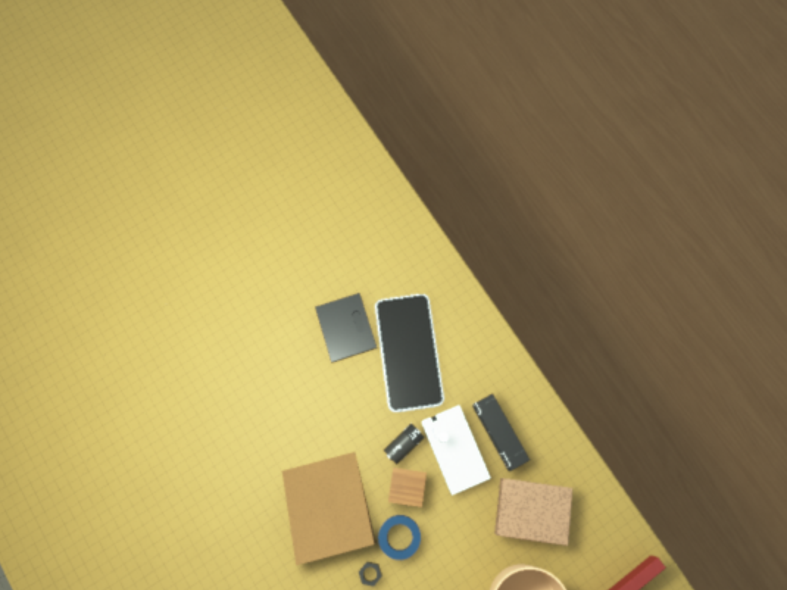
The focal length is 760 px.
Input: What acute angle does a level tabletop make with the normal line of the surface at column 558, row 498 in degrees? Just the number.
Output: 90
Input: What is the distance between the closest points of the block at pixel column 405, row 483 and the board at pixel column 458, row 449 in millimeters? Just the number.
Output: 19
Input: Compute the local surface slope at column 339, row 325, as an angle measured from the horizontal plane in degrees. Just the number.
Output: 0
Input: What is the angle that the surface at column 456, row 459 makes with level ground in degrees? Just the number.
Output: 0
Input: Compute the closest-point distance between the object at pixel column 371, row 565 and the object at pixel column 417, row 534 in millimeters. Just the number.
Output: 16
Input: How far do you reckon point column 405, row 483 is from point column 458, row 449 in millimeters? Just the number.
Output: 80
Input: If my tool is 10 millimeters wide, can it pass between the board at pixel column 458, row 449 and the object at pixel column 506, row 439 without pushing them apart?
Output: yes
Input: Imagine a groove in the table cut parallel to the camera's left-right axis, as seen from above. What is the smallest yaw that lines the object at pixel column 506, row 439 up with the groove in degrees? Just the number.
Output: 62
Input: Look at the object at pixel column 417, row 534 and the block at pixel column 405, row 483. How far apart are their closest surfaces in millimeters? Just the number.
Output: 14
